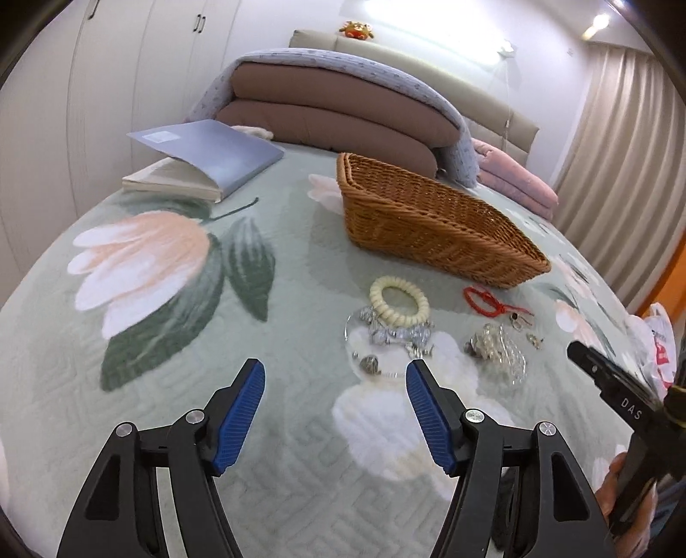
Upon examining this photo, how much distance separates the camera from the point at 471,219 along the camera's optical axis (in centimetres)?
38.6

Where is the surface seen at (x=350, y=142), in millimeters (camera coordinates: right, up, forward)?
(32, 378, 586)

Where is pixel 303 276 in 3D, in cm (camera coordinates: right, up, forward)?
(-2.8, 1.5, 21.5)

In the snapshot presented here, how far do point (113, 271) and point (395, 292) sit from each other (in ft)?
0.81

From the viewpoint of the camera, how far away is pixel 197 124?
0.35 m

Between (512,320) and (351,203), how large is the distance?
0.717 ft

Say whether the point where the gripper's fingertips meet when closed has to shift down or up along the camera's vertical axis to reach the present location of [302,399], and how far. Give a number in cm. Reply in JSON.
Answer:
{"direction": "down", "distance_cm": 2.4}

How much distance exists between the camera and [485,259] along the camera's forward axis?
25.3 cm

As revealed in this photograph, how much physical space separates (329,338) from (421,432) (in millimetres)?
86

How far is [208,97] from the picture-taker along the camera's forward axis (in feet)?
1.58

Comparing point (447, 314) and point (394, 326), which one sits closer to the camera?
point (394, 326)

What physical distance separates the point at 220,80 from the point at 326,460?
0.77 meters

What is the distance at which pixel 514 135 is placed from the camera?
4.494ft

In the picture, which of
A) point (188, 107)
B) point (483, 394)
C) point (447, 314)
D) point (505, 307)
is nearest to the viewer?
point (483, 394)

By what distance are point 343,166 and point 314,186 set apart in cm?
11.5

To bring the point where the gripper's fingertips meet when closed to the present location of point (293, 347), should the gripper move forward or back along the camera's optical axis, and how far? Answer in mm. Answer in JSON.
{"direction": "forward", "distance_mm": 32}

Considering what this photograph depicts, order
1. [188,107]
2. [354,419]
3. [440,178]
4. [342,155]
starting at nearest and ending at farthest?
1. [354,419]
2. [342,155]
3. [440,178]
4. [188,107]

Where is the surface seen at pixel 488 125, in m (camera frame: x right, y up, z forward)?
(1.059, 1.182, 1.362)

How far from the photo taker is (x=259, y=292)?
18.9 cm

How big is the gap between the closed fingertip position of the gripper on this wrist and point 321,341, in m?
0.04

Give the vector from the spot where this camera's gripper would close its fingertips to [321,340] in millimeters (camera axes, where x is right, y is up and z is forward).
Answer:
(-10, 4, 42)

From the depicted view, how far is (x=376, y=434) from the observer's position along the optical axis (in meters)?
0.13

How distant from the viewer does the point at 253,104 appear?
51.3 cm

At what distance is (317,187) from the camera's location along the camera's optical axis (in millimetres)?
375

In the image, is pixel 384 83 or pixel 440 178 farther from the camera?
pixel 440 178

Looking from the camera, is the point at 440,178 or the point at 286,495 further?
the point at 440,178

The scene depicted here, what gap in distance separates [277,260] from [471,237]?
17.9 centimetres
